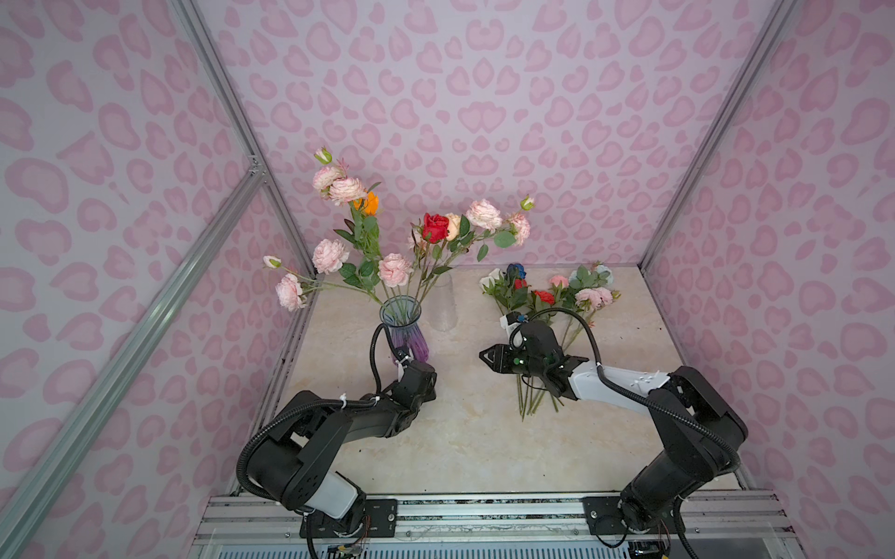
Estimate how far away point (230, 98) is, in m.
0.812
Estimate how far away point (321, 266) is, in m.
0.711
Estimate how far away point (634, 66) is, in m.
0.811
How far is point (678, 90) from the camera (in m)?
0.841
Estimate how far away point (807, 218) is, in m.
0.697
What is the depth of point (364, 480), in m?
0.809
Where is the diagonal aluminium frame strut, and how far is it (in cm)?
(251, 184), 88.5 cm
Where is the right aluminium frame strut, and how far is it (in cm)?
(779, 11), 70.8 cm
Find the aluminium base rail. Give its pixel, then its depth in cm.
(704, 515), 75.6 cm
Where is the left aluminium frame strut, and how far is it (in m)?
(189, 10), 0.693 m
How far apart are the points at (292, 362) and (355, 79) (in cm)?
77.1
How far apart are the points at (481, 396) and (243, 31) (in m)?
1.002
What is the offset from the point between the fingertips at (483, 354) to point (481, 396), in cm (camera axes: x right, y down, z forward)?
-0.3, 11.6, 3.2
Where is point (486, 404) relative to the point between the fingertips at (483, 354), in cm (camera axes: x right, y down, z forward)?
1.0, 13.4, 2.1
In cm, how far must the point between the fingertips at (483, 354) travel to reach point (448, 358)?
14.5
